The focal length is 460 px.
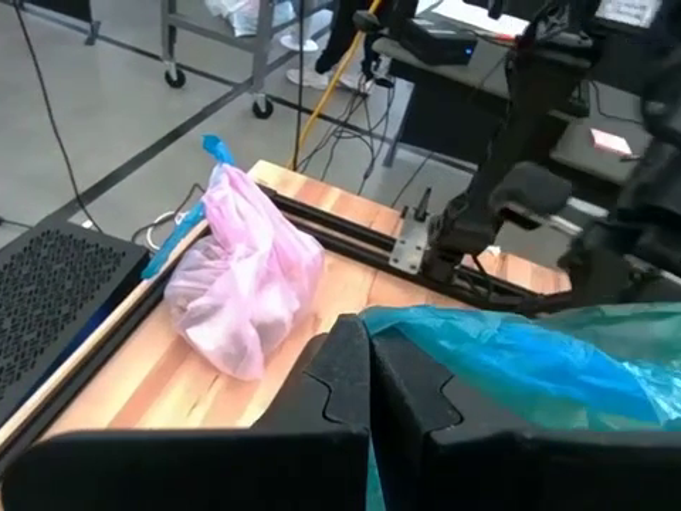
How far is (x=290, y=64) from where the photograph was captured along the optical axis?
132.13 inches

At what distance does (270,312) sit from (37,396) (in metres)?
0.281

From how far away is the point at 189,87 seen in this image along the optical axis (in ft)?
9.508

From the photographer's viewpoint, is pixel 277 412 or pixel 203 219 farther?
pixel 203 219

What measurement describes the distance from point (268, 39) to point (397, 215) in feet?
6.930

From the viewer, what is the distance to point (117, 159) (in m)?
2.199

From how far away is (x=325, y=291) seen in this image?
2.395 ft

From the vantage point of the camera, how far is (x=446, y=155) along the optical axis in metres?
2.590

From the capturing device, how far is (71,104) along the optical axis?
2487 mm

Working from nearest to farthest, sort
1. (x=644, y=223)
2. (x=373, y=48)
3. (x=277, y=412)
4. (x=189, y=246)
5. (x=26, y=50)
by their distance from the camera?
(x=277, y=412), (x=644, y=223), (x=189, y=246), (x=373, y=48), (x=26, y=50)

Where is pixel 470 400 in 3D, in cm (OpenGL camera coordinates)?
(1.9, -2.1, -6.6)

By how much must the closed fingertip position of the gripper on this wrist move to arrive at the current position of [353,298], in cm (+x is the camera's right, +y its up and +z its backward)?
(1.4, -4.9, -62.4)

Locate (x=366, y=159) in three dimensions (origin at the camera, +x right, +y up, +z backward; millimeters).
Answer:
(142, 526, -2541)

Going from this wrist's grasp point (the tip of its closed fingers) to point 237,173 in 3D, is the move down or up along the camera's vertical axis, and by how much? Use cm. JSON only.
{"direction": "up", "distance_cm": 13.9}

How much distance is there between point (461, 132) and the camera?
2.466 m

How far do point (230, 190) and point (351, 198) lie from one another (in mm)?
330

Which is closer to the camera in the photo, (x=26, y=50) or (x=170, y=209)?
(x=170, y=209)

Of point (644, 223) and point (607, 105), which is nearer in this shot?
point (644, 223)

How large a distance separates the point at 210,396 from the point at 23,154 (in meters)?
2.138

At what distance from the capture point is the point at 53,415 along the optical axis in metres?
0.497

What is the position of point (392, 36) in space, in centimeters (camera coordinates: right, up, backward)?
(11.0, 46.8, -98.4)

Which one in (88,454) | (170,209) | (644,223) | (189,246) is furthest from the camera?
(170,209)

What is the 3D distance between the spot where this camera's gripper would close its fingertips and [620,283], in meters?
0.233

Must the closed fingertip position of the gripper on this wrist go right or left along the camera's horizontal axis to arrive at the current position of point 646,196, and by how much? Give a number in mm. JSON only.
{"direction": "right", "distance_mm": 163}

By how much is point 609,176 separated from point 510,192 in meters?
0.764

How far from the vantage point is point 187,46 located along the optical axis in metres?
3.279

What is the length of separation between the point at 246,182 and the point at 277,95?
254.1cm
